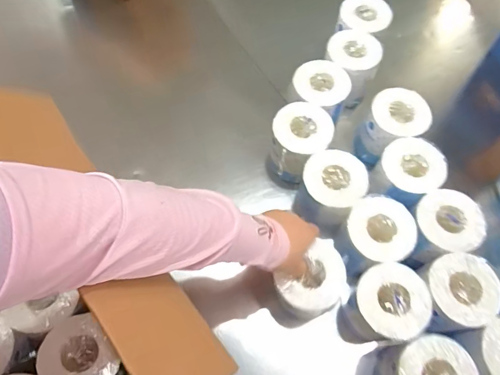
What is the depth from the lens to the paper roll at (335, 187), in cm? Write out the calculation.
Opposite edges: (355, 156), (305, 220)
True span across the line of sight ≈ 13.5 cm
Span in pixels = √((355 − 305)² + (220 − 156)²) = 81 px
Focal length ≈ 390 px
Depth = focal length × true span / span in pixels = 390 × 13.5 / 81 = 65.0 cm
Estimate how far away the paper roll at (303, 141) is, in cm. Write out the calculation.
Opposite edges: (320, 107), (270, 170)
True span across the line of sight ≈ 14.3 cm
Span in pixels = √((320 − 270)² + (170 − 107)²) = 80 px
Depth = focal length × true span / span in pixels = 390 × 14.3 / 80 = 69.7 cm
